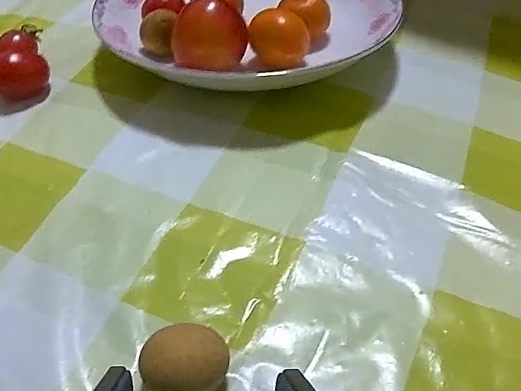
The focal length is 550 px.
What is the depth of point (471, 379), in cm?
17.8
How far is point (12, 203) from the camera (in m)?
0.249
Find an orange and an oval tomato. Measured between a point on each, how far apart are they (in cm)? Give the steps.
Orange: pixel (306, 3), depth ≈ 28.3 cm
Oval tomato: pixel (208, 39), depth ≈ 26.1 cm
Difference across the image ≈ 6.6 cm
Depth difference = 28.3 - 26.1 = 2.2 cm
Total distance = √(difference across the image² + depth difference²) = √(6.6² + 2.2²) = 7.0 cm
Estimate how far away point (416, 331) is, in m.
0.193
